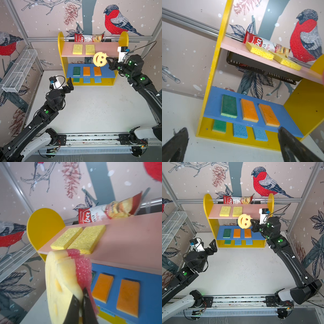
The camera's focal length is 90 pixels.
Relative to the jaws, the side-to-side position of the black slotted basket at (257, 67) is 4.8 inches to the right.
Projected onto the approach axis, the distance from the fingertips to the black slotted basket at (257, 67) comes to 13.2 inches.
